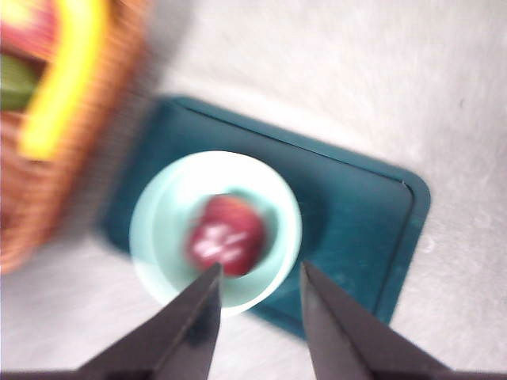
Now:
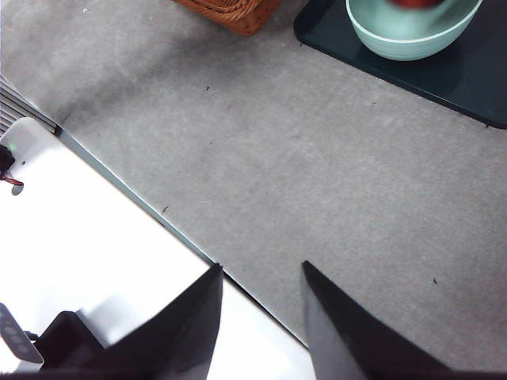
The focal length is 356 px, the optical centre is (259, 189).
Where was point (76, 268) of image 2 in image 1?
out of view
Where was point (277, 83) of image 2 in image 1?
[89, 317]
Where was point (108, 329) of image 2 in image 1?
out of view
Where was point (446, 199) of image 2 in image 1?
out of view
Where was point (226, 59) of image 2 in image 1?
[18, 283]
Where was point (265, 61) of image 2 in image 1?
[69, 282]
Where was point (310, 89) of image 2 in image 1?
[130, 322]
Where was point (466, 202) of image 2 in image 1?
out of view
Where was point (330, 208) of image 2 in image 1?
out of view
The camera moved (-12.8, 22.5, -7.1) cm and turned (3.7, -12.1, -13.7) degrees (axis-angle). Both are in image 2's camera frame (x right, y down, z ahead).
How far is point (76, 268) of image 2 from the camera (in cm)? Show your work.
In image 1: out of view, so can't triangulate
Depth ≈ 39.7 cm
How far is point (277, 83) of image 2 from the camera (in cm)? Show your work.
In image 1: (89, 317)
Lens distortion: small
Without the rotation = (89, 317) rotated by (-3.7, 12.1, 13.7) degrees = (145, 299)
Parallax in y = 299 - 83 = 216 px
Pixels from centre = 299 - 189 = 110 px
Depth = (focal length × move down - pixels from centre × move ahead) / parallax = (356 × 22.5 - 110 × (-7.1)) / 216 = (8010 - (-781)) / 216 = 8791 / 216 = 40.7 cm
